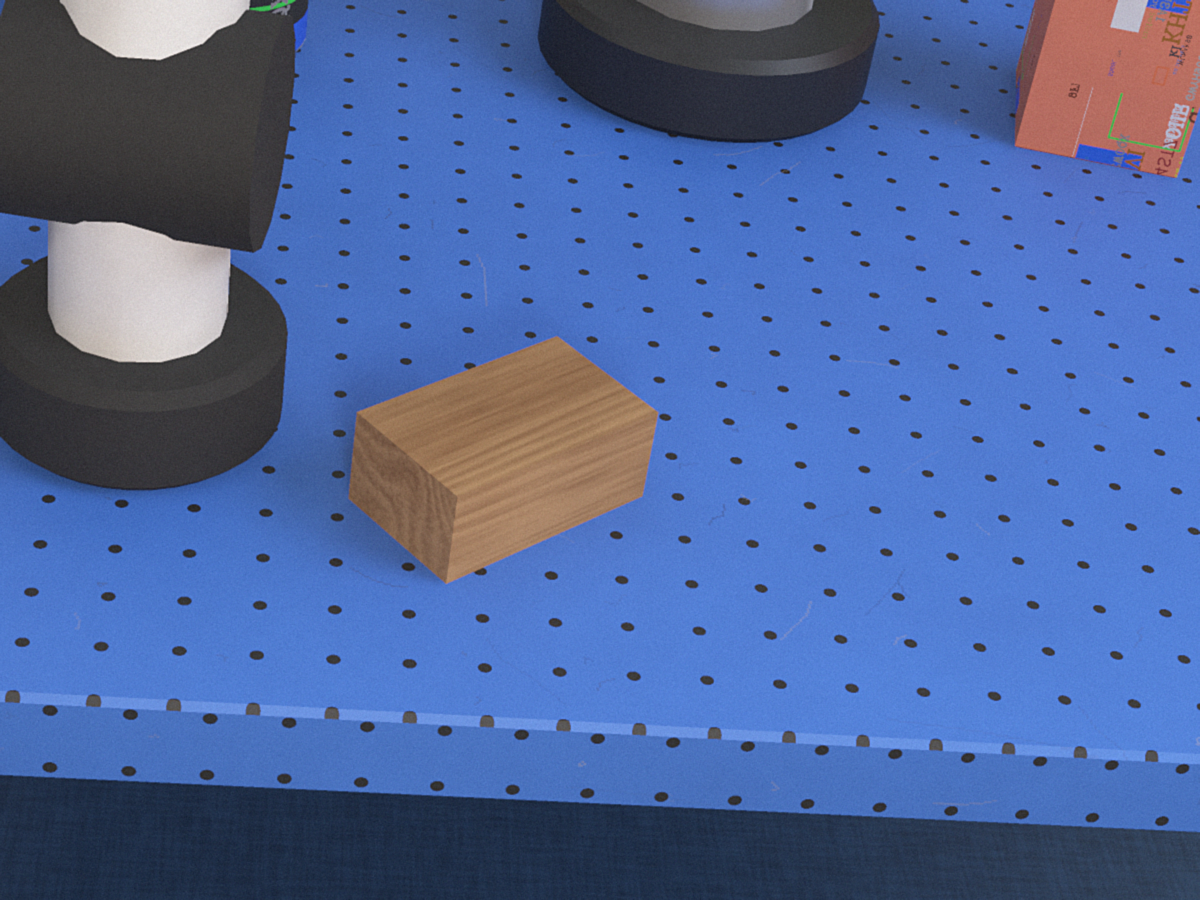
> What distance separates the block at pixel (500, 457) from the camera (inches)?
Approximately 26.3 inches.
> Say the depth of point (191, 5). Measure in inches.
Approximately 24.5 inches.
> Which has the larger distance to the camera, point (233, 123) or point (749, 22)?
Point (749, 22) is more distant.
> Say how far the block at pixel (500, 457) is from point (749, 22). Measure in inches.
11.6 inches
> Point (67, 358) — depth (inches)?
26.4 inches or so.
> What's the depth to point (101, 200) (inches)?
Looks like 25.0 inches.
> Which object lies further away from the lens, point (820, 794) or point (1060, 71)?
Point (1060, 71) lies farther out.
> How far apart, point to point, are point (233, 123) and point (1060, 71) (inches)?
About 15.7 inches apart.
